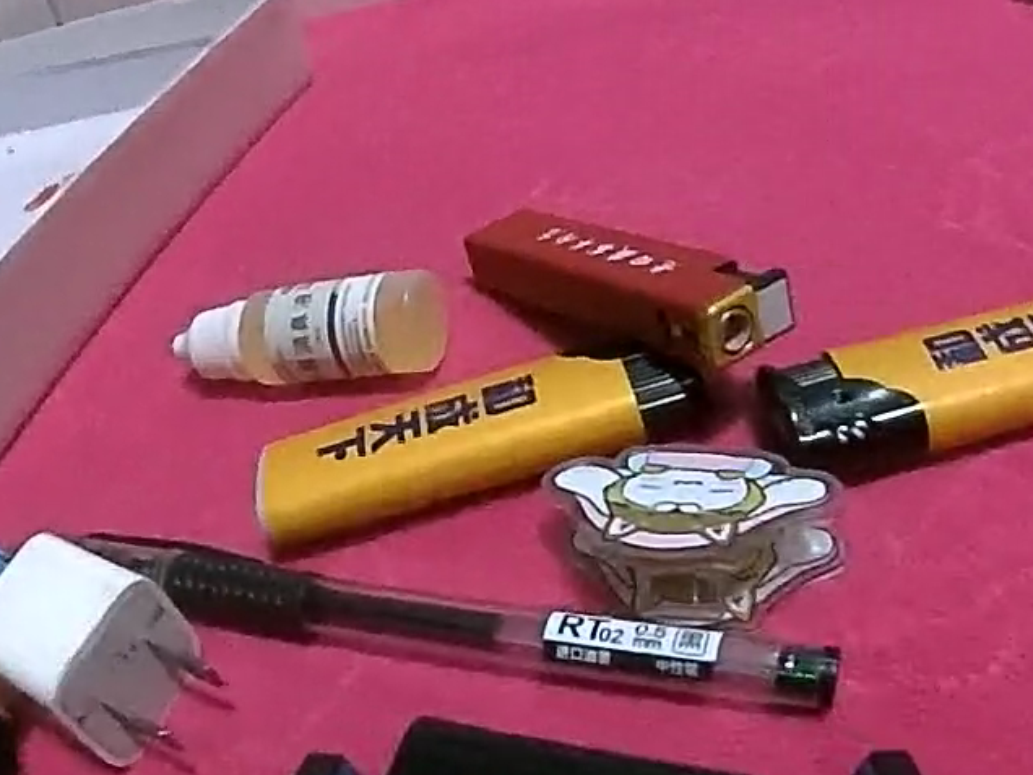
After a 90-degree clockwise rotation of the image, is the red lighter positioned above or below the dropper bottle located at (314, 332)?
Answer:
below
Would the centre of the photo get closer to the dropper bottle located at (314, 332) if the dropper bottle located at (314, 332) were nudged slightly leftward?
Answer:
no
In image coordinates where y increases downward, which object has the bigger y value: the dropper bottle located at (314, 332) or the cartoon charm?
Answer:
the cartoon charm
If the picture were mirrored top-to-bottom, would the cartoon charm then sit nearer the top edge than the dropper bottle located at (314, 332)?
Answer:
yes
